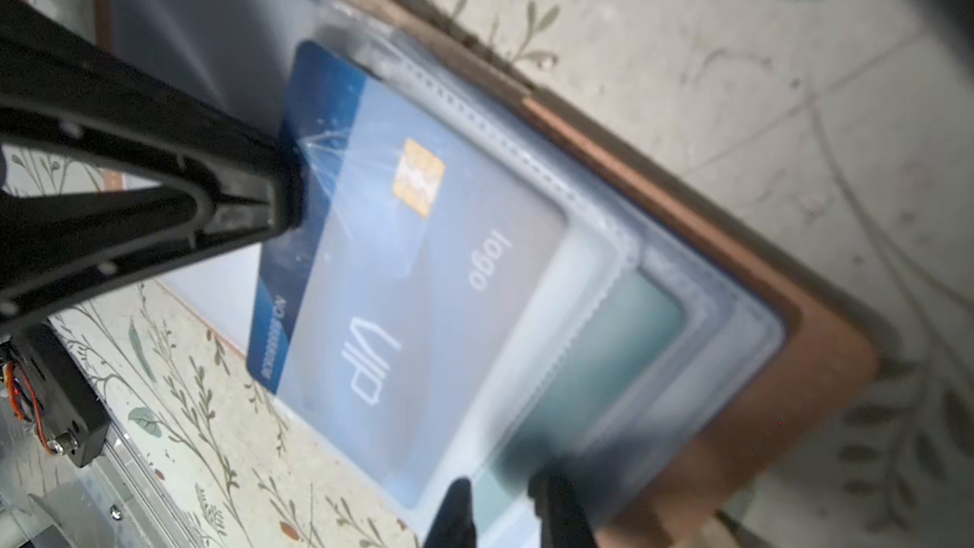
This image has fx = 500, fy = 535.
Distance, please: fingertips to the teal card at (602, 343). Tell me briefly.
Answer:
I'd put it at 3.9 centimeters.
